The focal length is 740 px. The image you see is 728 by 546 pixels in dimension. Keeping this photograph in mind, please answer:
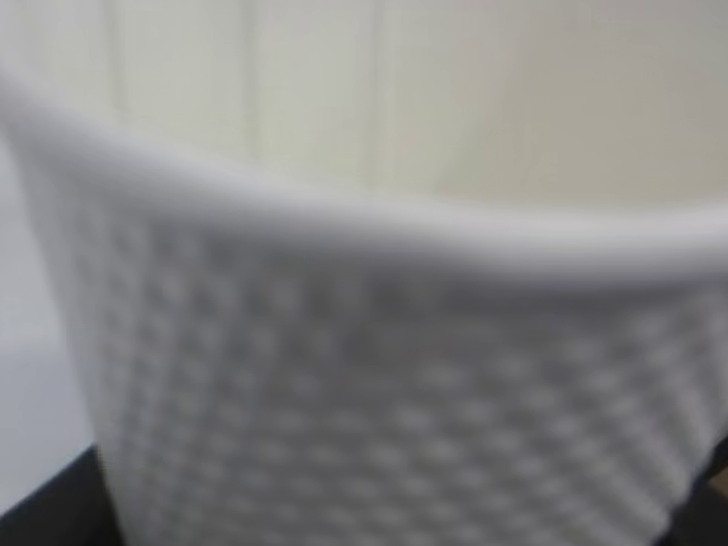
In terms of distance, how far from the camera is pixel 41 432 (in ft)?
1.070

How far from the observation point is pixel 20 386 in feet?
1.147

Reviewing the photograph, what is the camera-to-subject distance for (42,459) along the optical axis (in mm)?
314

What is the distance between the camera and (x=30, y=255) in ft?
1.455

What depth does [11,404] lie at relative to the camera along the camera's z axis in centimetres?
33.9
